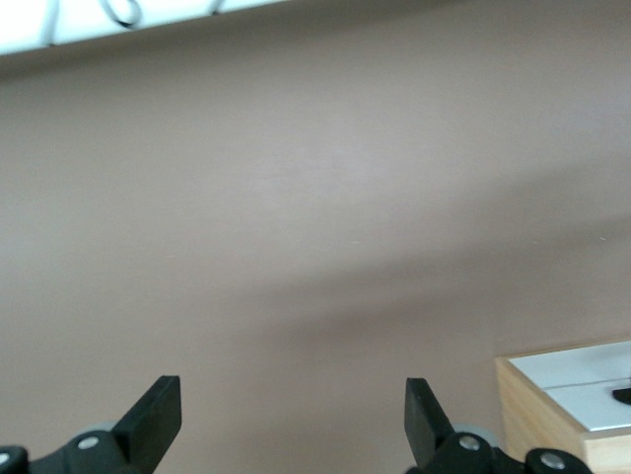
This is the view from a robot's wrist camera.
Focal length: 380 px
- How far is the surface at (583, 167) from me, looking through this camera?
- 53.3 cm
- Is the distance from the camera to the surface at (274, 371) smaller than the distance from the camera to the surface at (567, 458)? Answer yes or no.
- no
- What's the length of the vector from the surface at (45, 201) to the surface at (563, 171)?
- 75.6 cm
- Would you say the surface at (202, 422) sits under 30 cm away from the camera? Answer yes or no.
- no
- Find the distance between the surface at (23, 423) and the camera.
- 60.6 cm
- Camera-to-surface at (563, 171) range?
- 53.4 cm
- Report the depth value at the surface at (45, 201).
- 56.8 cm
